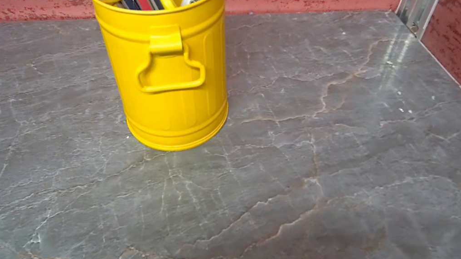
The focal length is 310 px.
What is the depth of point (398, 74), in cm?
32.0
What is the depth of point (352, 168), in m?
0.24
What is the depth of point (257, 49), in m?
0.35
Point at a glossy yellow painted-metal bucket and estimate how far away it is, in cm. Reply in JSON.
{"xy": [165, 48], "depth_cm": 18.2}
